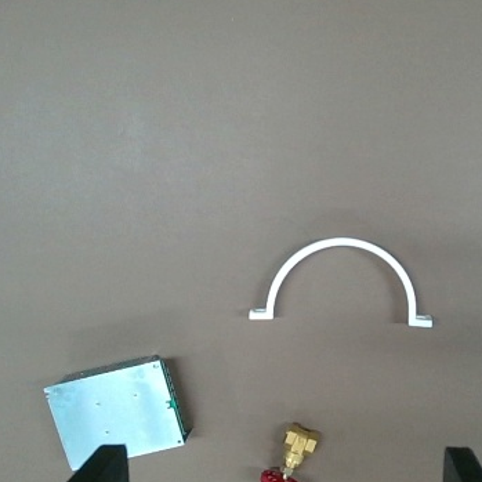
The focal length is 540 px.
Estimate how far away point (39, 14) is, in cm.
55.1
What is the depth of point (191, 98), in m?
0.566
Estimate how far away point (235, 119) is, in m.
0.570
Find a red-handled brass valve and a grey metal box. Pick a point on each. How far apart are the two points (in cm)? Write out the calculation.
Red-handled brass valve: at (290, 461), depth ≈ 59.5 cm
Grey metal box: at (119, 410), depth ≈ 57.4 cm
Offset in the image plane ≈ 19.3 cm
Depth offset = 59.5 - 57.4 = 2.1 cm
Total distance = sqrt(offset in the image plane^2 + depth offset^2) = sqrt(19.3^2 + 2.1^2) = 19.4 cm
